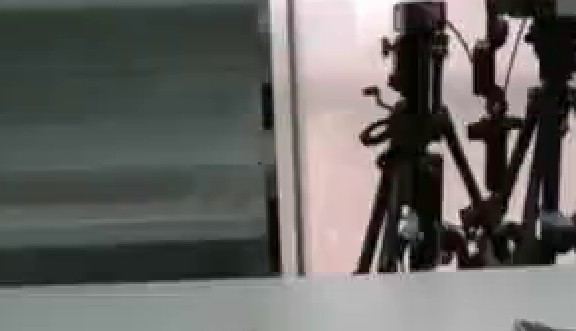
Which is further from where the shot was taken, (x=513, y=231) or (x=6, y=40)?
(x=6, y=40)

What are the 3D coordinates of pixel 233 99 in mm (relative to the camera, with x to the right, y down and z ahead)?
(-107, -135, 1397)

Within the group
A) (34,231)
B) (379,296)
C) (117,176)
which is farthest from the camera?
(117,176)

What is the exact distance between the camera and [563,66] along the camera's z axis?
115.0cm

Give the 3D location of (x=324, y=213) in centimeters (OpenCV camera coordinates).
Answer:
(8.8, 11.3, 151.8)

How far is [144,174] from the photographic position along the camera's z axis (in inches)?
54.76

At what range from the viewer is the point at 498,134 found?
1132 millimetres

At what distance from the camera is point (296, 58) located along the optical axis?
4.844ft

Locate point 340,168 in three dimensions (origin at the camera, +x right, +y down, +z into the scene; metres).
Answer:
(0.123, 0.008, 1.495)

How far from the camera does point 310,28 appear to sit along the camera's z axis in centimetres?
149.0

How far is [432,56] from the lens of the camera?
40.08 inches

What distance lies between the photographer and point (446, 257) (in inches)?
44.32

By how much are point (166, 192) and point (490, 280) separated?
2.578 ft

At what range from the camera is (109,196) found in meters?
1.245

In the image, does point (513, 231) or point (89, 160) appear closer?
point (513, 231)

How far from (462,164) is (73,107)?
803mm

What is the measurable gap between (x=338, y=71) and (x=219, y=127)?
0.297 metres

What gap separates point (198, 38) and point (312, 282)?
0.902 meters

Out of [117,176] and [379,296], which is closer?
[379,296]

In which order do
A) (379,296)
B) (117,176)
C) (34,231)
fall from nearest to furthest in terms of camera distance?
(379,296), (34,231), (117,176)

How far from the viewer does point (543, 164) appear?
116.4 cm

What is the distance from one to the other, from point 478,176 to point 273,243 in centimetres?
50.5

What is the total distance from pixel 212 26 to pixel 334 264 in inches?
23.63
